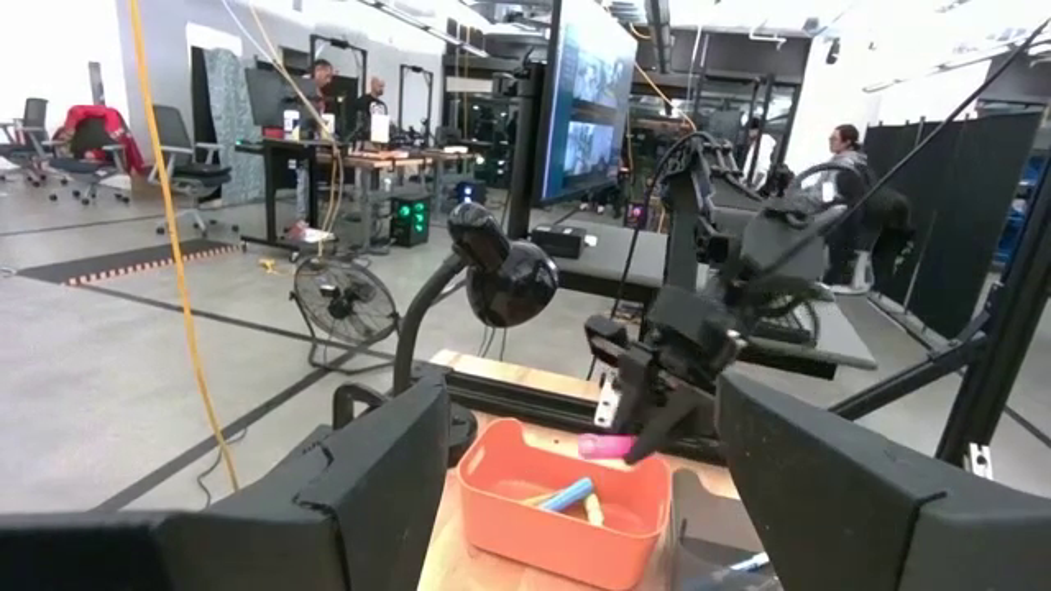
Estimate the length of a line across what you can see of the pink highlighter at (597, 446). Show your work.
True size ≈ 4.2 cm
Opposite edges: (578, 446), (631, 446)
Apparent size = 631 - 578 = 53 px
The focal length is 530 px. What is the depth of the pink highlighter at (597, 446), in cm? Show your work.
Distance = focal length · true size / apparent size = 530 · 4.2 / 53 = 42.0 cm
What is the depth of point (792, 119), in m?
5.746
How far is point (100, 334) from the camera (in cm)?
289.4
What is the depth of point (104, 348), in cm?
273.7
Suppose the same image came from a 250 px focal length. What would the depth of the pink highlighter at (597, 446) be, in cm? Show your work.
Distance = focal length · true size / apparent size = 250 · 4.2 / 53 = 19.8 cm
